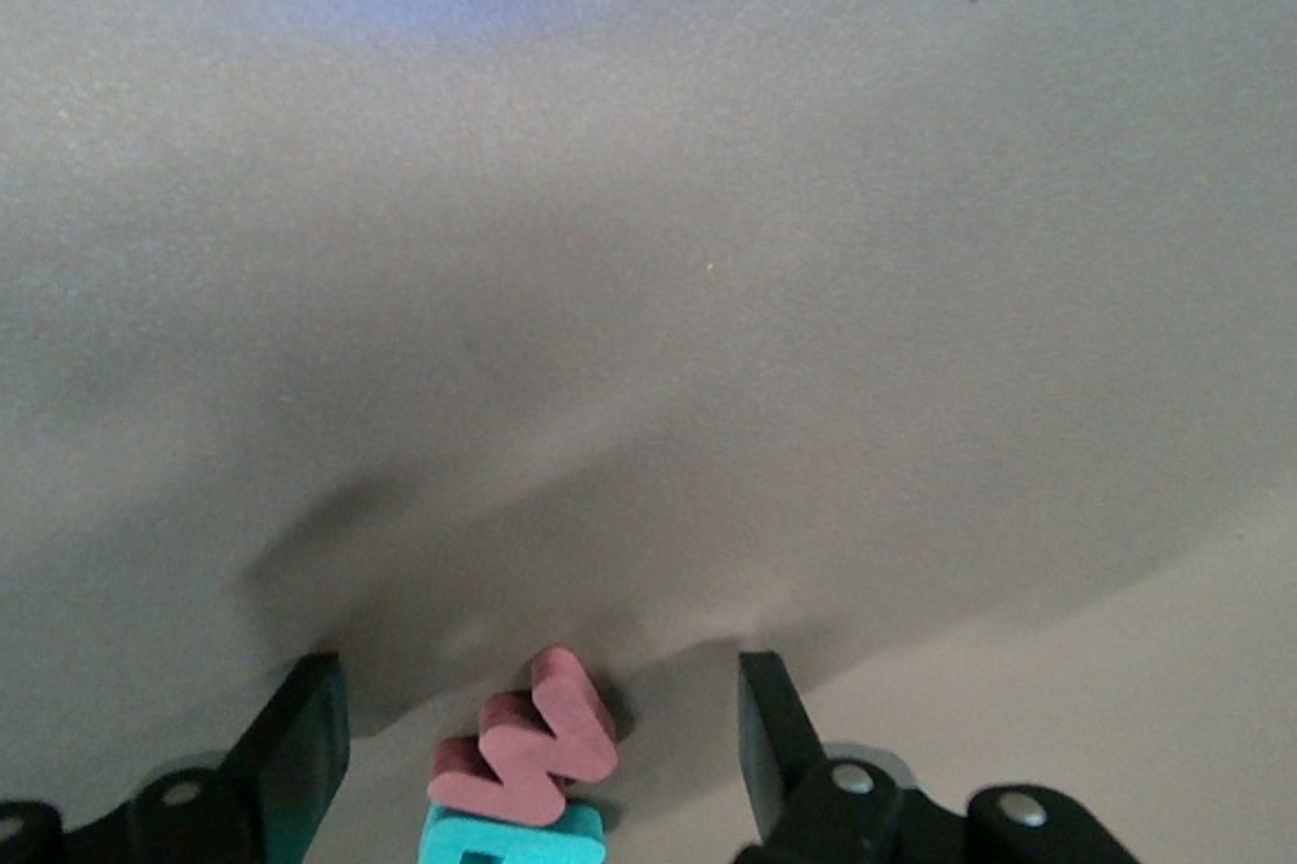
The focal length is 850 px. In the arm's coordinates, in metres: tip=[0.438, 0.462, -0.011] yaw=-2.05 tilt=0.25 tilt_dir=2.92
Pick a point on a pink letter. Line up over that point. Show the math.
Pink letter: pixel (528, 748)
Going straight down, the gripper lands at: (542, 680)
Gap right in the picture ≈ -0.003 m
Gap up in the picture ≈ -0.003 m
Picture right, in the arm's axes = (cos(yaw), sin(yaw)) = (cos(-2.05), sin(-2.05)) = (-0.461, -0.887)
Picture up, in the arm's axes = (-sin(yaw), cos(yaw)) = (0.887, -0.461)
Move = gap right × picture right + gap up × picture up = -0.003 × (-0.461, -0.887) + (-0.003) × (0.887, -0.461) = (-0.001, 0.004) m
Target = tip + move = (0.438, 0.462) + (-0.001, 0.004) = (0.437, 0.466) m
Distance to move = √((-0.001)² + 0.004²) = 0.004 m
Lined up before moving (within 0.02 m)? 0.004 < 0.02, so yes
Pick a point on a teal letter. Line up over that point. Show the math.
Teal letter: pixel (511, 847)
Going straight down, the gripper lands at: (542, 680)
Gap right in the picture ≈ -0.007 m
Gap up in the picture ≈ -0.026 m
Picture right, in the arm's axes = (cos(yaw), sin(yaw)) = (cos(-2.05), sin(-2.05)) = (-0.461, -0.887)
Picture up, in the arm's axes = (-sin(yaw), cos(yaw)) = (0.887, -0.461)
Move = gap right × picture right + gap up × picture up = -0.007 × (-0.461, -0.887) + (-0.026) × (0.887, -0.461) = (-0.020, 0.018) m
Target = tip + move = (0.438, 0.462) + (-0.020, 0.018) = (0.418, 0.480) m
Distance to move = √((-0.020)² + 0.018²) = 0.027 m
Lined up before moving (within 0.02 m)? 0.027 ≥ 0.02, so no
